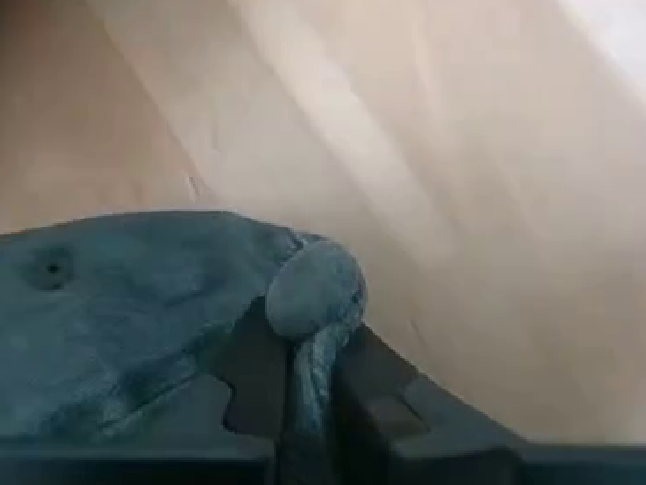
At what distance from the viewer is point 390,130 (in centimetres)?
14.9

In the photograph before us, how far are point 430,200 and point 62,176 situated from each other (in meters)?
0.107

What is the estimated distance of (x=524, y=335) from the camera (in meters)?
0.146

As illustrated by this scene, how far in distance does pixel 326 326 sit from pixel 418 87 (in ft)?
0.263

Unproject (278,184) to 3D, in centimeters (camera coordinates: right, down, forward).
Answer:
(-1.2, -1.5, 15.4)

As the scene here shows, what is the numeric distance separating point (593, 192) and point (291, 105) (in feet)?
0.247

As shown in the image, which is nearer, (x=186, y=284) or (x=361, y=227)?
(x=186, y=284)

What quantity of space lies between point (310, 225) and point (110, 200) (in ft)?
0.197

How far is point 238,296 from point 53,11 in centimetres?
11.3

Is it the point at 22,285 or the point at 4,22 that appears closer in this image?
the point at 22,285

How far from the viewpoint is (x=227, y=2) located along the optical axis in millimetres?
156

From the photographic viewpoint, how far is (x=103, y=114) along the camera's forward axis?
0.163 meters

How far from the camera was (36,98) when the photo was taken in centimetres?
16.7

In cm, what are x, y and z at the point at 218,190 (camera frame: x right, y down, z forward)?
(-2.9, -1.4, 15.7)

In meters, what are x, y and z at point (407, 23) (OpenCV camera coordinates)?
(0.021, -0.055, 0.148)

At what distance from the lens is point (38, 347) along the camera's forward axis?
11.9 centimetres

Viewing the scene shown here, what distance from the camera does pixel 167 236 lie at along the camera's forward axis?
0.407 ft

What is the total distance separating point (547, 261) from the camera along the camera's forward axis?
0.474 ft

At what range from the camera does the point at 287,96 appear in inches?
6.04

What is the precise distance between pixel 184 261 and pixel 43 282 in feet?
0.109

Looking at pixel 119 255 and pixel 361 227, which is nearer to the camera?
pixel 119 255
